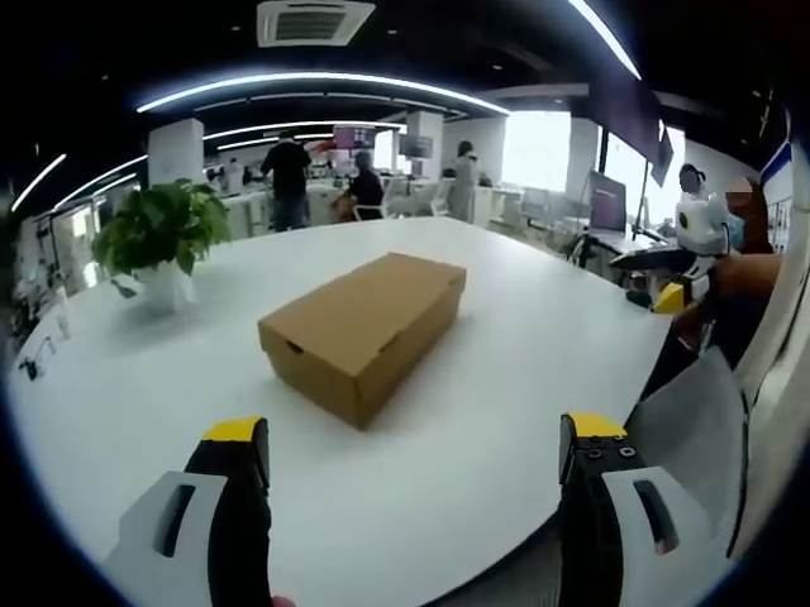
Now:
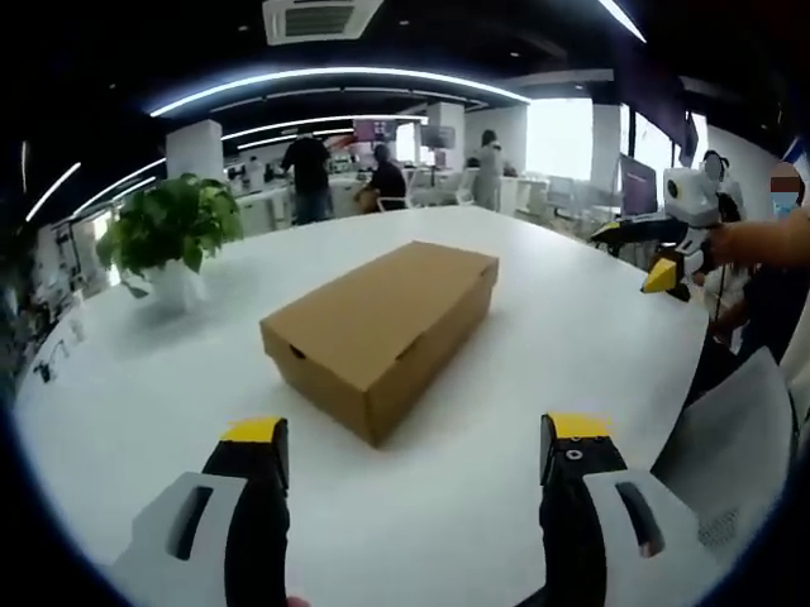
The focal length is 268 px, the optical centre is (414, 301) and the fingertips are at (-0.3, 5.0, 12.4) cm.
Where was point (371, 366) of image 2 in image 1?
[358, 357]
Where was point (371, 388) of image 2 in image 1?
[360, 374]
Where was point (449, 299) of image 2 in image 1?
[423, 303]
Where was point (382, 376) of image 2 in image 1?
[368, 364]
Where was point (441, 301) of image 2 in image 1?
[416, 305]
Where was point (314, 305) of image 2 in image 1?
[306, 308]
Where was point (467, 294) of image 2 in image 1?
[439, 299]
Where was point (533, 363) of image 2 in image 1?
[499, 361]
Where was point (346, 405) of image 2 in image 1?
[336, 394]
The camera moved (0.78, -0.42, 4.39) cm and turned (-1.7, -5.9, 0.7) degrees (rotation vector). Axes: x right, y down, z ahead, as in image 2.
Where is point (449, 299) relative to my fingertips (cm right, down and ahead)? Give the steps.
Match in image 1: (423, 303)
Lens distortion: small
Without the rotation = (423, 303) rotated by (1.7, 5.9, -0.7) degrees = (451, 295)
Disparity in y = 295 − 299 = -4 px, too small to triangulate
Depth ≈ 28.5 cm
Right of the camera = (x − centre x) × depth / focal length = (449 − 414) × 28.5 / 268 = 3.7 cm
Down from the camera = (y − centre y) × depth / focal length = (299 − 301) × 28.5 / 268 = -0.2 cm
From the fingertips = (right, down, depth) − fingertips = (3.7, -0.2, 28.5) − (-0.3, 5.0, 12.4) = (4.0, -5.2, 16.1) cm
Is that point where the fingertips would close? no
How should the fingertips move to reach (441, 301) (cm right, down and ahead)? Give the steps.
Match in image 1: (416, 305)
Lens distortion: small
Without the rotation = (416, 305) rotated by (1.7, 5.9, -0.7) degrees = (444, 297)
Disparity in y = 297 − 301 = -4 px, too small to triangulate
Depth ≈ 27.9 cm
Right of the camera = (x − centre x) × depth / focal length = (441 − 414) × 27.9 / 268 = 2.8 cm
Down from the camera = (y − centre y) × depth / focal length = (301 − 301) × 27.9 / 268 = 0.0 cm
From the fingertips = (right, down, depth) − fingertips = (2.8, 0.0, 27.9) − (-0.3, 5.0, 12.4) = (3.1, -5.0, 15.5) cm
Is that point where the fingertips would close? no
